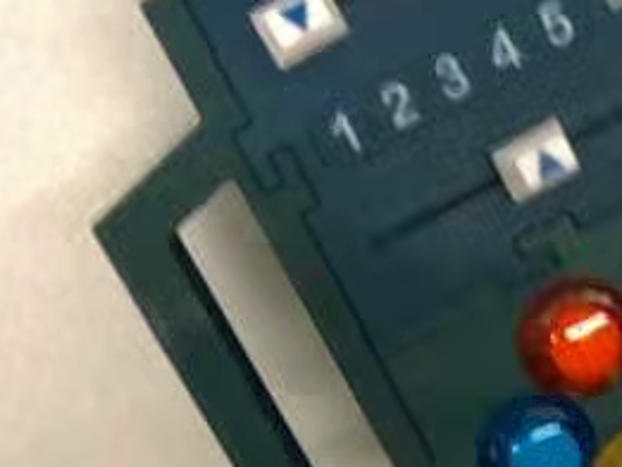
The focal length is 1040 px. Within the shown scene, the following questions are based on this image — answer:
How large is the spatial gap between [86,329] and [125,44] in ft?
0.307

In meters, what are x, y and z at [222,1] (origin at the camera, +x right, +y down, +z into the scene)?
(-0.020, -0.056, 0.264)

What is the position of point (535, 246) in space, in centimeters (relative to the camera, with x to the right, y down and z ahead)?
(6.0, 0.4, 27.1)

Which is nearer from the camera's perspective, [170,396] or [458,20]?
[458,20]

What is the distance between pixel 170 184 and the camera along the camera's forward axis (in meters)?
0.269

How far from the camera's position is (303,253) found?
27.2 centimetres

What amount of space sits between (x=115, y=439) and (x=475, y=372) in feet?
0.469

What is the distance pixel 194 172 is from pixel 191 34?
3.3 centimetres

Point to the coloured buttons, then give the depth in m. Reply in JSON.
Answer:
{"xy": [585, 339], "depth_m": 0.263}

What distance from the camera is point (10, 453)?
36.0 centimetres

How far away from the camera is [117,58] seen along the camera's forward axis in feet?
1.137

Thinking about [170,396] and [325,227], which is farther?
[170,396]

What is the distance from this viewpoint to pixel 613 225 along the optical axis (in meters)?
0.271

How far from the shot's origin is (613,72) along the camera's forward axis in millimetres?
268

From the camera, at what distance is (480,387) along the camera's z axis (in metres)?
0.276

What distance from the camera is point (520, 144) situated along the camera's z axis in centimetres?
26.5

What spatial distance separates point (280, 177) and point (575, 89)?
8.0cm

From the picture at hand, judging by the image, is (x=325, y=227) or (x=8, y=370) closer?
(x=325, y=227)
